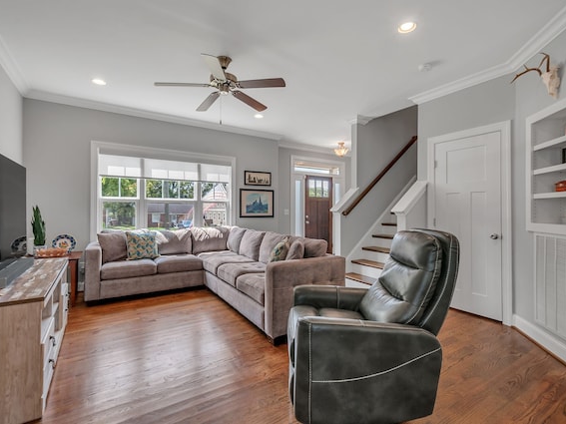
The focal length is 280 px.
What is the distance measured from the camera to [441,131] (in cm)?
338

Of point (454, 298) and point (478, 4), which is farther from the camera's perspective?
point (454, 298)

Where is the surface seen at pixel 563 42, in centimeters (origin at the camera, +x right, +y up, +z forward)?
(219, 133, 221)

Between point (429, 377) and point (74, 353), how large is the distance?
2.58 metres

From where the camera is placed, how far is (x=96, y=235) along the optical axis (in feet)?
13.1

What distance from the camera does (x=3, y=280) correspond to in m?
1.73

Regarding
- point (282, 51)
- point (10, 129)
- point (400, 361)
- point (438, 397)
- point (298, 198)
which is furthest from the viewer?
point (298, 198)

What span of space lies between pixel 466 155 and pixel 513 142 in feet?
1.41

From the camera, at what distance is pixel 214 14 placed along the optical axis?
6.82ft

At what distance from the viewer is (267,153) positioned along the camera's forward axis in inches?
223

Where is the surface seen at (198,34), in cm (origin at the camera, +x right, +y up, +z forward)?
(-71, 148, 232)

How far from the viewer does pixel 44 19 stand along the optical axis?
2151mm

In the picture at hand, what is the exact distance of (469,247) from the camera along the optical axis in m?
3.16

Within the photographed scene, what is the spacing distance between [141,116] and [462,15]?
4191mm

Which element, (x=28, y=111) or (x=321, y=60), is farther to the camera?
(x=28, y=111)

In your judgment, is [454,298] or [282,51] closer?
[282,51]

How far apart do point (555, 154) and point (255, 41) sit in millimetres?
2836

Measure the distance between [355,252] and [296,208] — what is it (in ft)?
7.70

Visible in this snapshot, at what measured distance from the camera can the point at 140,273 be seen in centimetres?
360

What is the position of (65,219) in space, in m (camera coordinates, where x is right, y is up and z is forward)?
(-3.00, -0.11, 3.83)

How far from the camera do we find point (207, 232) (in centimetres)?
463

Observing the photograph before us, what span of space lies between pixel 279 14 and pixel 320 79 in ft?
3.83

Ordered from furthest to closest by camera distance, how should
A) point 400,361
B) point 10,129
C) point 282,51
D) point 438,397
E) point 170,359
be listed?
point 10,129 > point 282,51 > point 170,359 > point 438,397 > point 400,361
